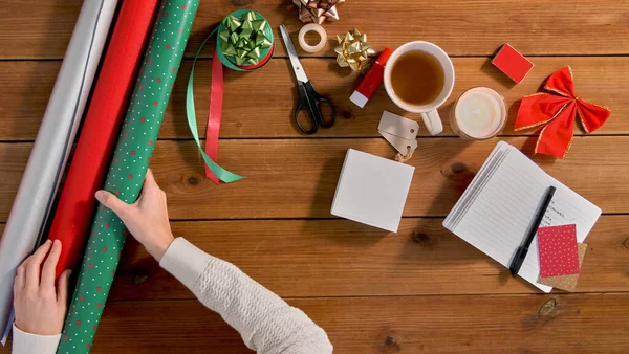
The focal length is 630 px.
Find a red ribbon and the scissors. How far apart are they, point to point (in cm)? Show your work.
Red ribbon: pixel (218, 109), depth ≈ 88.1 cm
Scissors: pixel (307, 93), depth ≈ 88.6 cm
Difference across the image ≈ 12.7 cm
Depth difference = 88.6 - 88.1 = 0.5 cm
Straight-line distance = √(difference across the image² + depth difference²) = √(12.7² + 0.5²) = 12.7 cm
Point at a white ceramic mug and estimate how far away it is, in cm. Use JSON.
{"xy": [442, 96], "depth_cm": 83.2}
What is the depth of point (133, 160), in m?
0.82
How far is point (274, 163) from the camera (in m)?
0.89
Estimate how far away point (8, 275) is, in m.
0.83
